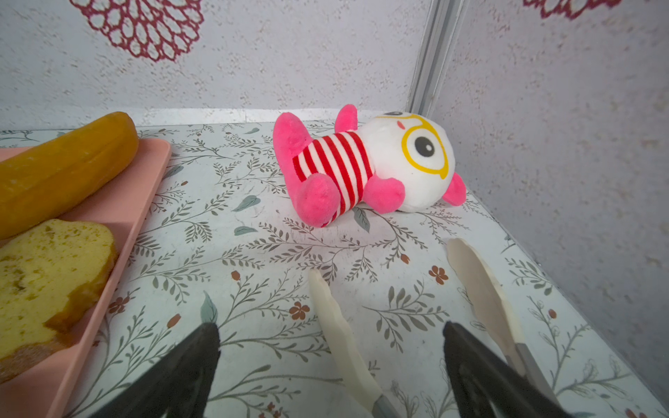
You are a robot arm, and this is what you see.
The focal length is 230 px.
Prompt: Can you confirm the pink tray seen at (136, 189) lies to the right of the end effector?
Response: no

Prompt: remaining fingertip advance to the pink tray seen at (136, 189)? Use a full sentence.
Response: The fingertips would draw level with the pink tray seen at (136, 189) after a forward move of 0.184 meters.

